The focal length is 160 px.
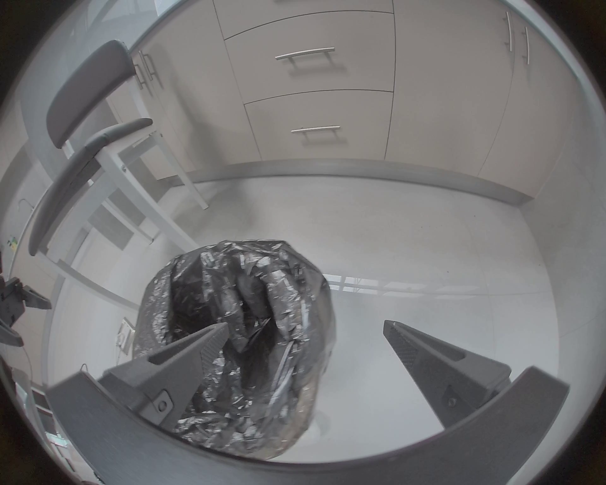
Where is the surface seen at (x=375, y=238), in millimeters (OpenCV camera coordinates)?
(210, -12, 452)

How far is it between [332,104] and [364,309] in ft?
1.819

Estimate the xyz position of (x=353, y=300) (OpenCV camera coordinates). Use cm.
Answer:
(11.8, 13.7, 36.5)

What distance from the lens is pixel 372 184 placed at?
58.8 centimetres

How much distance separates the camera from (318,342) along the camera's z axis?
11.6cm

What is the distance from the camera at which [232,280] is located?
0.167m

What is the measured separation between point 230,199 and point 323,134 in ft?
1.516

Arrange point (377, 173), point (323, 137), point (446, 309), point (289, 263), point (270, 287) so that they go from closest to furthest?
point (270, 287)
point (289, 263)
point (446, 309)
point (323, 137)
point (377, 173)

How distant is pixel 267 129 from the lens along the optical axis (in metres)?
0.484

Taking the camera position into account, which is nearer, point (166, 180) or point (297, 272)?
point (297, 272)

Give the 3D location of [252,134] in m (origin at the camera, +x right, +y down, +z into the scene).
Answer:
(-0.179, -0.387, 0.506)

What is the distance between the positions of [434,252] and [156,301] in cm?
60.1

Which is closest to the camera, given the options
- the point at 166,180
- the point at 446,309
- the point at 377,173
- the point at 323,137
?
the point at 446,309

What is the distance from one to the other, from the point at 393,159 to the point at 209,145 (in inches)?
28.12

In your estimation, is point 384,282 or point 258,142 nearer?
point 384,282

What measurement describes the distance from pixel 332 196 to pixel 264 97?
402 mm

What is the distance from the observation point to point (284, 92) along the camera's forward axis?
0.374 meters

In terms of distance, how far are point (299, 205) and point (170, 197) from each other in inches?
33.82

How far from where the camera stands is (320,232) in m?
0.493

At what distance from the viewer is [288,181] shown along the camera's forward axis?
677 mm

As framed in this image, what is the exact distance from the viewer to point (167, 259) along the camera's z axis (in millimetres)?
534

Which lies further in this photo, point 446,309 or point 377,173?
point 377,173

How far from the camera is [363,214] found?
51.0cm
